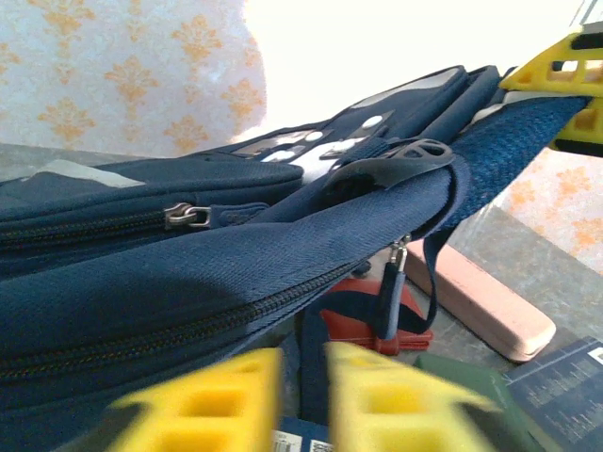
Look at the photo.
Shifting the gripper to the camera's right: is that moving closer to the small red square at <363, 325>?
yes
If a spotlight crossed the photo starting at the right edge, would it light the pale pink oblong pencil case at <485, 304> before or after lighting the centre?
before
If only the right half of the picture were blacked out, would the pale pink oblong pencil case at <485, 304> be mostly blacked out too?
yes
